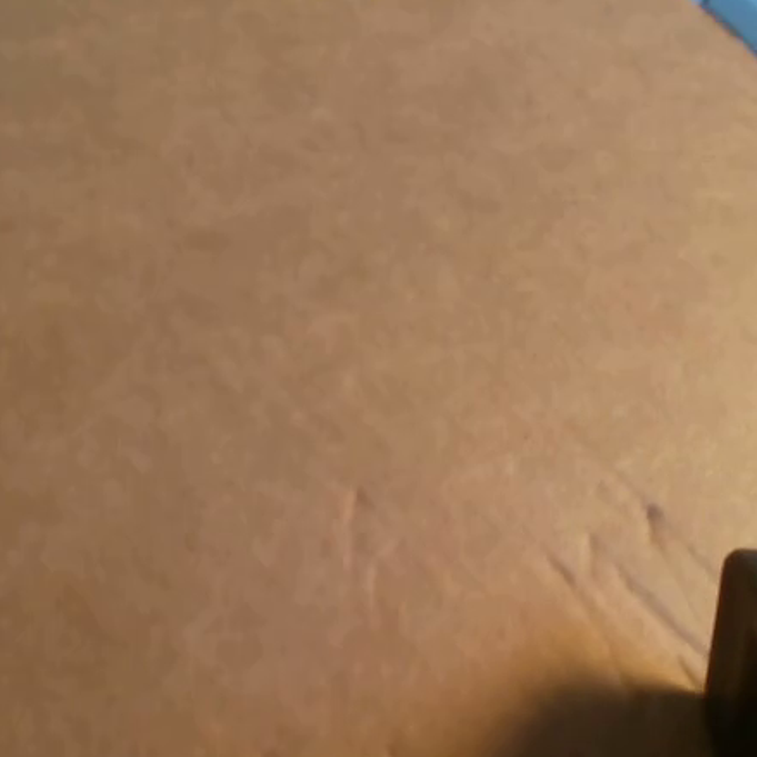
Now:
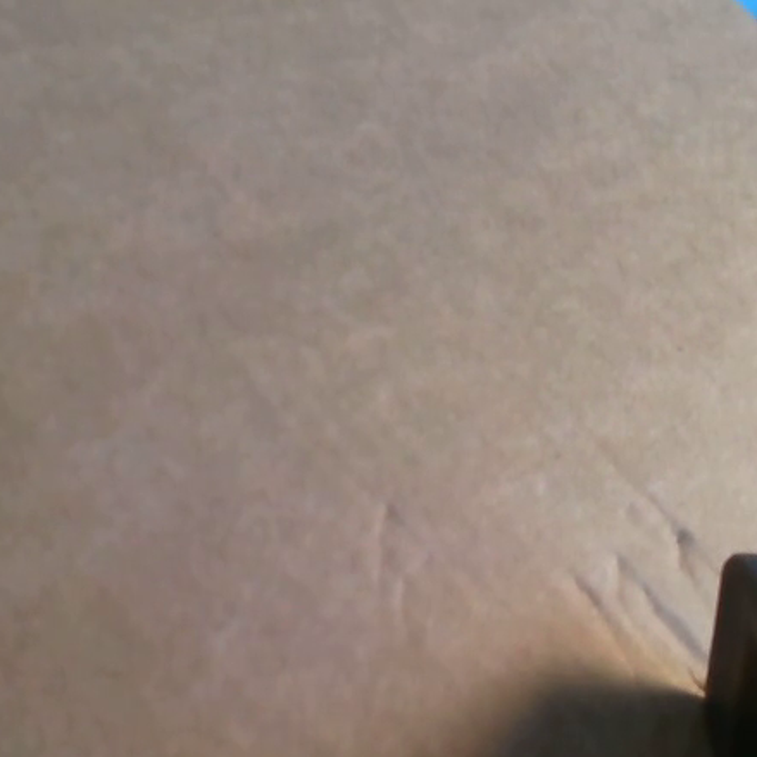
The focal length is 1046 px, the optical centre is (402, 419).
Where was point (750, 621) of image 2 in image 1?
on the gripper
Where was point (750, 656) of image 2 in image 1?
on the gripper
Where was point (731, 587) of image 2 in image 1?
on the gripper
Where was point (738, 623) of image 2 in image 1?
on the gripper
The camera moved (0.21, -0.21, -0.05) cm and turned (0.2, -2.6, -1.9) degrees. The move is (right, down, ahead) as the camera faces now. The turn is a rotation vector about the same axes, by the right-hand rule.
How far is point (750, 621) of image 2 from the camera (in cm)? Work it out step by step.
Match in image 1: it moves with the camera, so can't triangulate
Estimated depth ~ 10.3 cm
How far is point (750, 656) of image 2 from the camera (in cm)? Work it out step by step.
Match in image 1: it moves with the camera, so can't triangulate
Estimated depth ~ 10.1 cm
